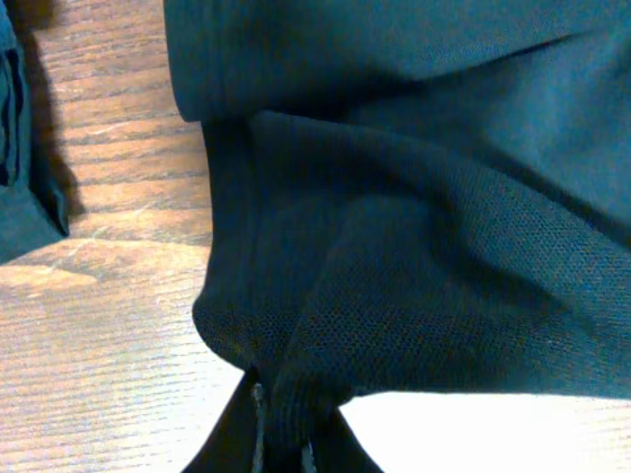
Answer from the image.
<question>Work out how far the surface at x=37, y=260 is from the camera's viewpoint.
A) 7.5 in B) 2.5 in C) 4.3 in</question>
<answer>A)</answer>
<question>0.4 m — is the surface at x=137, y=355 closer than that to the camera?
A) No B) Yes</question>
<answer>B)</answer>
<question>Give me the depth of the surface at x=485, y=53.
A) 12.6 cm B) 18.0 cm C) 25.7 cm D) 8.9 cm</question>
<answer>B)</answer>
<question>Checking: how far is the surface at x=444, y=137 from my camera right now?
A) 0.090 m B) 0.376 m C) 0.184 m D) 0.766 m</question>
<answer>C)</answer>
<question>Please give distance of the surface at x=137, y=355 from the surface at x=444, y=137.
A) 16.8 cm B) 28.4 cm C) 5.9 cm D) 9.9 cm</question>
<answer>A)</answer>
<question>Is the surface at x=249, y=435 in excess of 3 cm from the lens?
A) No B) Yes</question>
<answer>B)</answer>
